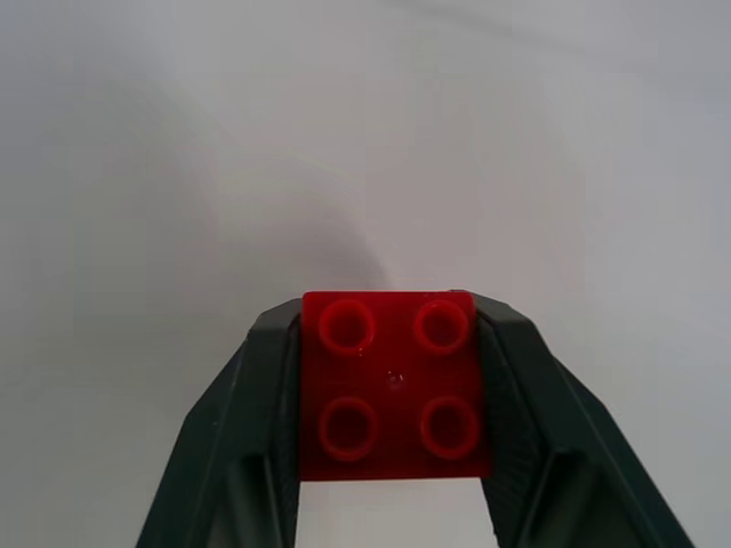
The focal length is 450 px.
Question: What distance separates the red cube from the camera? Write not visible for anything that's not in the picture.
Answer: 0.074m.

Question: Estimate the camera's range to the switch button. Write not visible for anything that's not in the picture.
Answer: not visible

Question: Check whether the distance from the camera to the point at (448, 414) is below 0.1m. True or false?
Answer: True.

